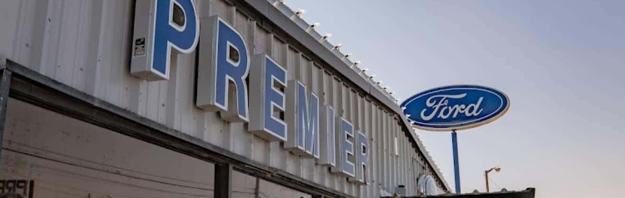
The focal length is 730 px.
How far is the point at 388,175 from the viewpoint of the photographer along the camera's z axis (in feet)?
39.4

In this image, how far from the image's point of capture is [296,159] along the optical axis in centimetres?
803

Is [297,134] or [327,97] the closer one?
[297,134]

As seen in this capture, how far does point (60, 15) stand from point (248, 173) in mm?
2909

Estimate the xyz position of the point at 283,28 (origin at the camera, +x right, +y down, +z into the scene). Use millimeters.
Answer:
(-320, -775, 7998)

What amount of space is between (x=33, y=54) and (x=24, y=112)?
1.13ft

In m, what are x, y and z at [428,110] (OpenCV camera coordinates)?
(3.28, 0.33, 20.56)

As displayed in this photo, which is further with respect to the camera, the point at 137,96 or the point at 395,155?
the point at 395,155

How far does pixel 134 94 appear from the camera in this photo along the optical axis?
519cm

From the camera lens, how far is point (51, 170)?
174 inches

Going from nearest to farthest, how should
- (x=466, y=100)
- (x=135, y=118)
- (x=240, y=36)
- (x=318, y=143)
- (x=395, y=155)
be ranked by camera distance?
(x=135, y=118) → (x=240, y=36) → (x=318, y=143) → (x=395, y=155) → (x=466, y=100)

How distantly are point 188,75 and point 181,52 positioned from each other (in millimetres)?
384

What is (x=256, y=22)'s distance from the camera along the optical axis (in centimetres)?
745

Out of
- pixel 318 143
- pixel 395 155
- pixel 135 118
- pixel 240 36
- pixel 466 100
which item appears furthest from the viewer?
pixel 466 100

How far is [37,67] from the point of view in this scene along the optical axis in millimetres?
4294

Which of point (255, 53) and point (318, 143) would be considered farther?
point (318, 143)

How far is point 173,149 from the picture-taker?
5824mm

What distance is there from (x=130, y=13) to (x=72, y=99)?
95 centimetres

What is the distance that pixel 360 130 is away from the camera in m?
10.5

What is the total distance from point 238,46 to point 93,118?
2073mm

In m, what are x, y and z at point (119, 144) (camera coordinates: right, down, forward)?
(-1.38, 0.32, 5.20)

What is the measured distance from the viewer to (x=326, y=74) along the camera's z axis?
942cm

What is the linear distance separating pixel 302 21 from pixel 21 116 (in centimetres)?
474
